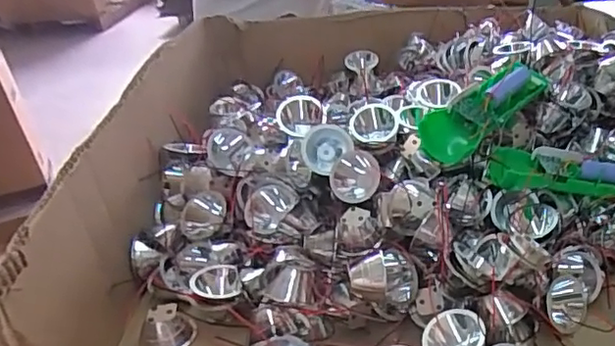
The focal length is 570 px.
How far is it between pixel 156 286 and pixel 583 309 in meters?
0.328

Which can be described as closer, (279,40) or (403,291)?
(403,291)

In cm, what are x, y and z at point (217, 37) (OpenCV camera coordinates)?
(-8.9, -14.6, 68.4)

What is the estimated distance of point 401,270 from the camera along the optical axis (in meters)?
0.426

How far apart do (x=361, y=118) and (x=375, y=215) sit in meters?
0.091

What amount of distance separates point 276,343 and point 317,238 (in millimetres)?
96

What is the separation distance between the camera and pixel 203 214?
1.635 ft

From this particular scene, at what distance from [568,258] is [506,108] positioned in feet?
0.459

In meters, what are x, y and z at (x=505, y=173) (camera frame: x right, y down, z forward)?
(0.156, 0.000, 0.434)

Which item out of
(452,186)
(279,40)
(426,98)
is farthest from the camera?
(279,40)

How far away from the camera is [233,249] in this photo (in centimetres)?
48.7

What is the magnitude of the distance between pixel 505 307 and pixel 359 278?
0.107 meters

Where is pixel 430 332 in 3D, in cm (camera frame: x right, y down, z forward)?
(8.2, 10.7, 37.3)

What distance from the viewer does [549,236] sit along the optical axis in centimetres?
42.0

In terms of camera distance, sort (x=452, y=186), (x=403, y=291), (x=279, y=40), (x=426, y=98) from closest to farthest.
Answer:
(x=403, y=291), (x=452, y=186), (x=426, y=98), (x=279, y=40)

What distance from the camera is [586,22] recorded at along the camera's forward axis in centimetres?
62.4

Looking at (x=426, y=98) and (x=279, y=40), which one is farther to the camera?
(x=279, y=40)

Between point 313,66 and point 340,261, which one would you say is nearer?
point 340,261

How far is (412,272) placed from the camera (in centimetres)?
41.5

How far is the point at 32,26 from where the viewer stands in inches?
87.98

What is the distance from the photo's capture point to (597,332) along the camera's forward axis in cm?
37.5

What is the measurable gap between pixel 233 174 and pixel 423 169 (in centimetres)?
15.5

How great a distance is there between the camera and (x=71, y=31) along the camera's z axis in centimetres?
228.2
